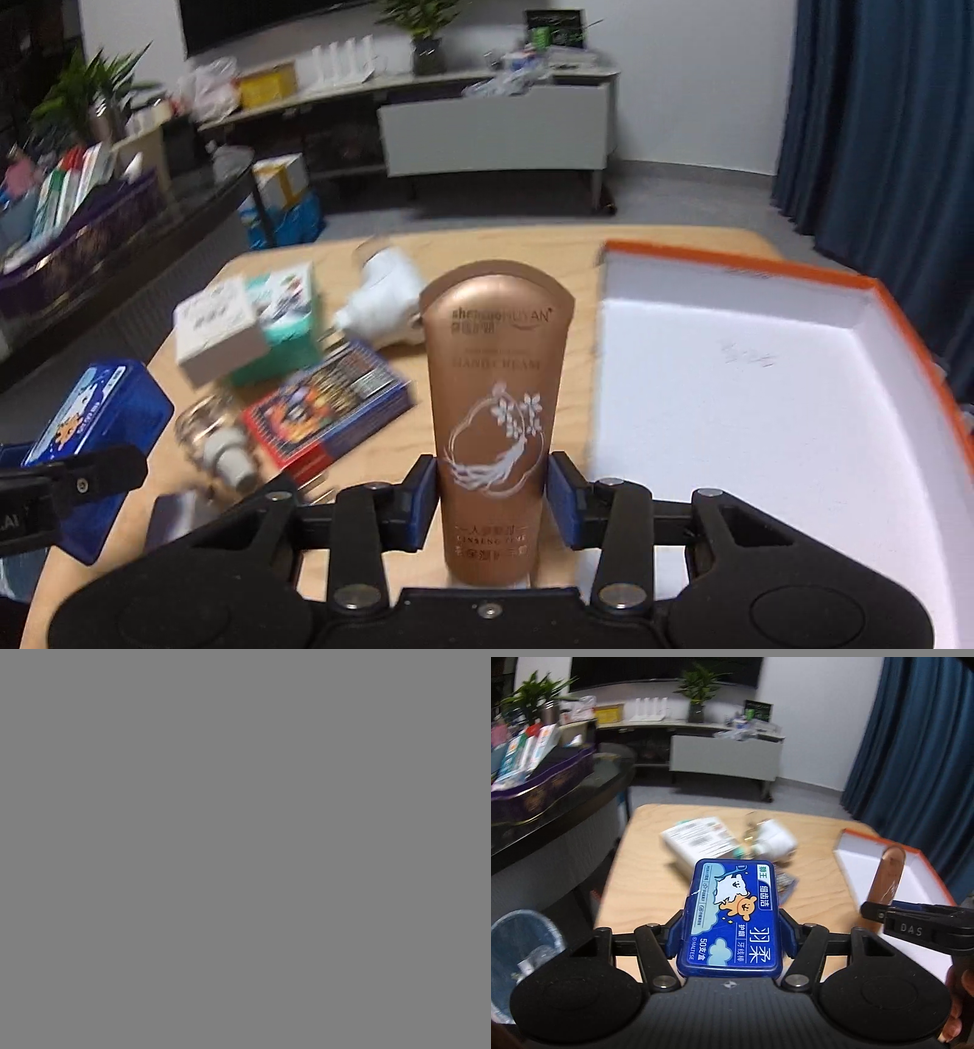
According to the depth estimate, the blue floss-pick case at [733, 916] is 0.126m from the camera.
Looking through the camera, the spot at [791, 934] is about 0.111m away.
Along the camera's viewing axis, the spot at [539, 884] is 0.320m out.
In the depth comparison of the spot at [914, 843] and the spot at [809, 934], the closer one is the spot at [809, 934].
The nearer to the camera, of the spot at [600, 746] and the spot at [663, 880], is the spot at [663, 880].
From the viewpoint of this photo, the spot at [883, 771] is 1.188m away.
